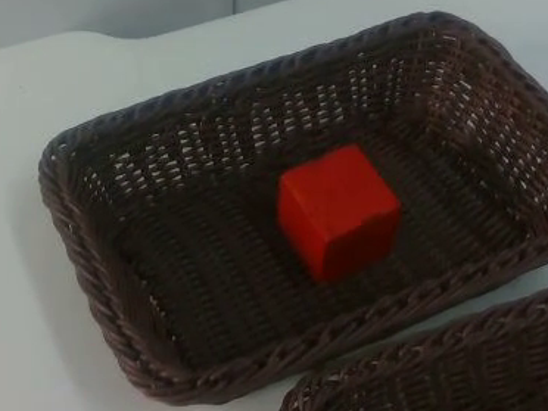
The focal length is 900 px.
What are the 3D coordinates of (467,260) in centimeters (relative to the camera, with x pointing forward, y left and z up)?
(53.9, -11.4, -3.2)

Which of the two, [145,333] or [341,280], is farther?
[341,280]

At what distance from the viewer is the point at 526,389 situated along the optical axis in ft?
1.58

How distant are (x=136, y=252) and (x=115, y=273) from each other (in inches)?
2.32

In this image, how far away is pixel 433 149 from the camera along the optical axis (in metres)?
0.59

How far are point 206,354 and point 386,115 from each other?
8.37 inches

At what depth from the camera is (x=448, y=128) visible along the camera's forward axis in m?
0.59

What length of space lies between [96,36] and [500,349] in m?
0.38

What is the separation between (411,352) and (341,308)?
75mm

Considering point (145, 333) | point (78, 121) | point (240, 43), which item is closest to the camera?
point (145, 333)

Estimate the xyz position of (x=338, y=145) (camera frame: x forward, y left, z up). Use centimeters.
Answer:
(59.1, -4.1, 3.9)

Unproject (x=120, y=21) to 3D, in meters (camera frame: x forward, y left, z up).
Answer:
(0.689, 0.117, 0.140)

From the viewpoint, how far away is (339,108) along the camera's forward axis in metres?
0.59

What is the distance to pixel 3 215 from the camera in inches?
22.24

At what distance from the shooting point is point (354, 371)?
435 millimetres

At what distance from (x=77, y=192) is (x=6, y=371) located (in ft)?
0.35

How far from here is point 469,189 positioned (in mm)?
572

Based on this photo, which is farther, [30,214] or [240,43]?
[240,43]

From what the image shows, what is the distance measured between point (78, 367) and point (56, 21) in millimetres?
284

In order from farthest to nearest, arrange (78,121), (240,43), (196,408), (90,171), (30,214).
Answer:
1. (240,43)
2. (78,121)
3. (30,214)
4. (90,171)
5. (196,408)

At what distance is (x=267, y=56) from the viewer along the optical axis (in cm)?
66.1

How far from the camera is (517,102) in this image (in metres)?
0.55

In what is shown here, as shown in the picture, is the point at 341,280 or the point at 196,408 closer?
the point at 196,408
